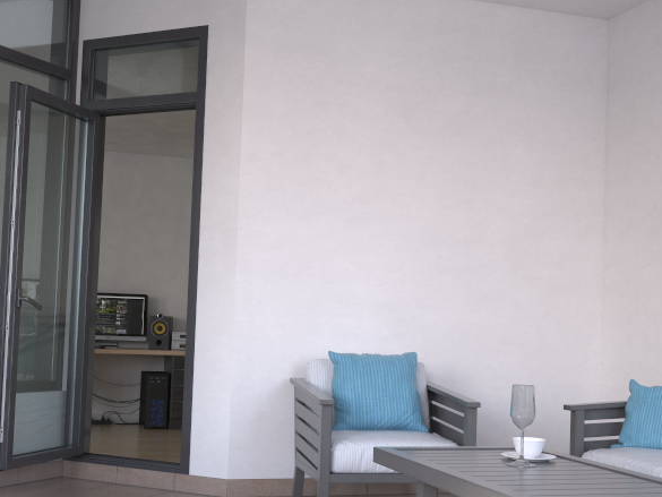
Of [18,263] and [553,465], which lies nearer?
[553,465]

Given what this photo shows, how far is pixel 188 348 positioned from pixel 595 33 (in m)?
3.15

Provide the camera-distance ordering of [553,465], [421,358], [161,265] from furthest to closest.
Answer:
[161,265] → [421,358] → [553,465]

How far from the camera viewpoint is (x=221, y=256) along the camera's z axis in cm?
550

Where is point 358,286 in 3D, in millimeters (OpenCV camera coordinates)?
(153, 218, 5654)

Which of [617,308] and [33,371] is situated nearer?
[33,371]

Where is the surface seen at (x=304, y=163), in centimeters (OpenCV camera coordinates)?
(-14, -47, 561)

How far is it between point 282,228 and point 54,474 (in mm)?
1979

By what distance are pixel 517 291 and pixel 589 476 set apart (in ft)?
8.77

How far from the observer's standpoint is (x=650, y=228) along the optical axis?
5.71m

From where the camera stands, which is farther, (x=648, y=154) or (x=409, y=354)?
(x=648, y=154)

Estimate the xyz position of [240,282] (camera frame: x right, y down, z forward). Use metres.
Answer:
(-0.49, 0.19, 5.45)

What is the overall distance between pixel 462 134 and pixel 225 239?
154 centimetres

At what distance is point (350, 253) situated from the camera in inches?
223

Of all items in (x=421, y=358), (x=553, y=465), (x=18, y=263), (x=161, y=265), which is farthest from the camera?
(x=161, y=265)

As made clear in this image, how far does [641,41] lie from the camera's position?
591 cm

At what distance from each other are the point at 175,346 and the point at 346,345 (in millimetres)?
4546

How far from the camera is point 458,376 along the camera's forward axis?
5808 mm

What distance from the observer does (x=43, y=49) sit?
587cm

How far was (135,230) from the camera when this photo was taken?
10098 mm

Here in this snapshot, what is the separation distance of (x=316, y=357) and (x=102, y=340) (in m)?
4.87

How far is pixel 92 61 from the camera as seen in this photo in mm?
6066

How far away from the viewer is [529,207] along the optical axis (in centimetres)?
602
